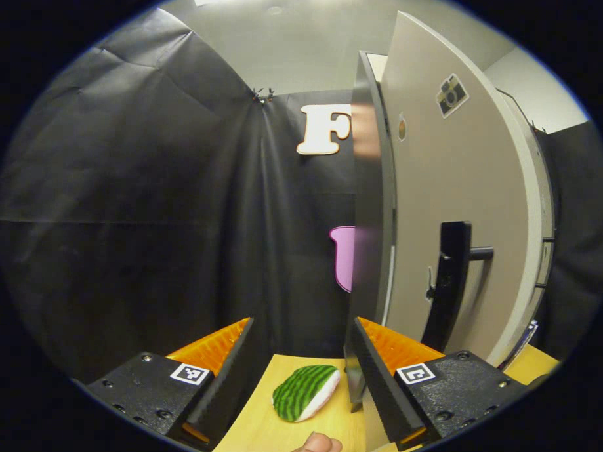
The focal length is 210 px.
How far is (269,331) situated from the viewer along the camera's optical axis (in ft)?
2.686

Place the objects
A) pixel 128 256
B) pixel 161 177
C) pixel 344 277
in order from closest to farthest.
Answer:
pixel 128 256 → pixel 161 177 → pixel 344 277

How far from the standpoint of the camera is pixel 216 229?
23.51 inches

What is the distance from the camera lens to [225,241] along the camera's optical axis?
66.3 cm

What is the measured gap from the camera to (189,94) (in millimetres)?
405

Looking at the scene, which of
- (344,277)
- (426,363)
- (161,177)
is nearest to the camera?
(426,363)

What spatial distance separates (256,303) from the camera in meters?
0.760

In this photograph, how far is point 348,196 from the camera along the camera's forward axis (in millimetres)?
787

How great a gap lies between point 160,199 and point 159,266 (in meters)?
0.162

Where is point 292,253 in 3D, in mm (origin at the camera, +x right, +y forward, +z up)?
(-35, 837, -126)

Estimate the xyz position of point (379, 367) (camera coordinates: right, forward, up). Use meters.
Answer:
(0.037, 0.073, -0.077)

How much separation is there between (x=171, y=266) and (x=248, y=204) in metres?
0.443

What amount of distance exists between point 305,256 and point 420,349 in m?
0.749

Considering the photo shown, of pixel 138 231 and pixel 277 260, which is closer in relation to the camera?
pixel 138 231

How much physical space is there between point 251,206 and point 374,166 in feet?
1.839

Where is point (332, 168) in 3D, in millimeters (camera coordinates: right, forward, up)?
(125, 800, 258)

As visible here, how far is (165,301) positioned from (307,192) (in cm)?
66.0

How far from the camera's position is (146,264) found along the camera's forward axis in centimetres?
32.5

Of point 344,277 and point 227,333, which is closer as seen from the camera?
point 227,333

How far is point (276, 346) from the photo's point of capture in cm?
82.0

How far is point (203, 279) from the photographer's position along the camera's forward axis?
0.513 metres

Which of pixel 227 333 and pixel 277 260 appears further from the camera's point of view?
pixel 277 260
